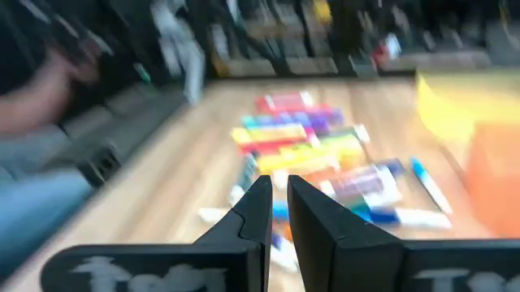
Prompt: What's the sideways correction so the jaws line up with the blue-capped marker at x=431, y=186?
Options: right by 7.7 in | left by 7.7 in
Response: right by 7.7 in

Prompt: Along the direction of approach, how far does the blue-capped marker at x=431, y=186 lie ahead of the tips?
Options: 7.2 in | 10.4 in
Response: 7.2 in

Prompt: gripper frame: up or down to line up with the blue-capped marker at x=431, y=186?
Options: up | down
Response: down

